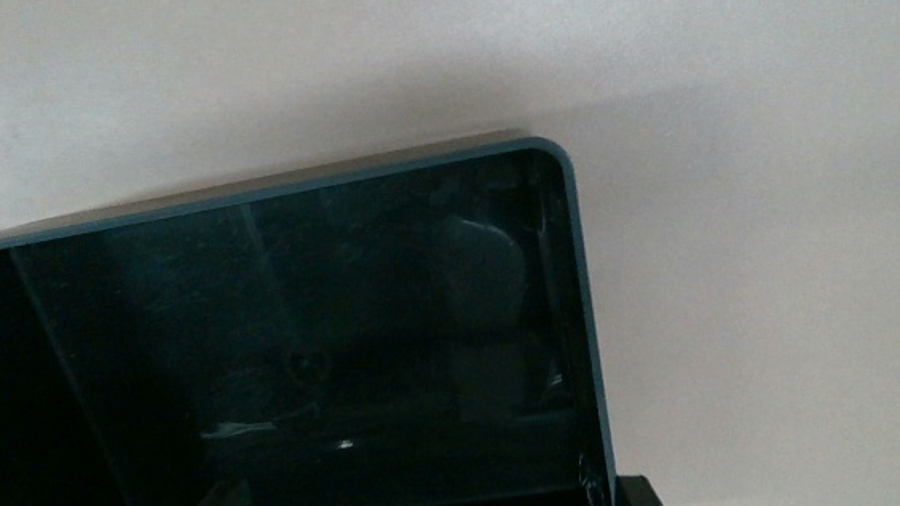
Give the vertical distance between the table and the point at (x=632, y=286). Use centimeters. About 0.0cm.
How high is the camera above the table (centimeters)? About 32.5cm.
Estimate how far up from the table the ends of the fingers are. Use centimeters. About 19.1cm.
